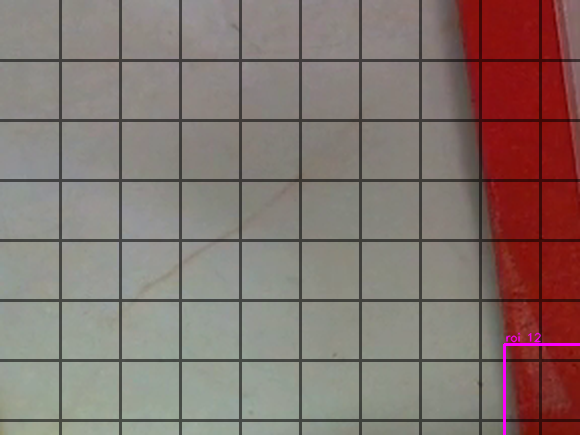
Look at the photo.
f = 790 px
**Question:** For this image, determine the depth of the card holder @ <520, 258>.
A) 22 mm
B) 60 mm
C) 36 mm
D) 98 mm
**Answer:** D

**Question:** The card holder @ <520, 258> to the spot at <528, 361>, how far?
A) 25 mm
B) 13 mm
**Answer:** B

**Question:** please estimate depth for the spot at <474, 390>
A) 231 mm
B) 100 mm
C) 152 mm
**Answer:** B

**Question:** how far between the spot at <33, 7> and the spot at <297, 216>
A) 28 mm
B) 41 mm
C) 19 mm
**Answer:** B

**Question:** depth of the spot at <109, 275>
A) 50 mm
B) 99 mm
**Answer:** B

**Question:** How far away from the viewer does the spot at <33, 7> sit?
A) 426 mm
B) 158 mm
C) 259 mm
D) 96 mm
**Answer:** D

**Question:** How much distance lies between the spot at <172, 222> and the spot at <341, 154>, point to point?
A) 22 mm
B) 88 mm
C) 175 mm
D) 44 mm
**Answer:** A

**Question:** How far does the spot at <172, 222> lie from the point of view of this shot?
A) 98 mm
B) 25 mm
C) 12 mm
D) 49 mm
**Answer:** A

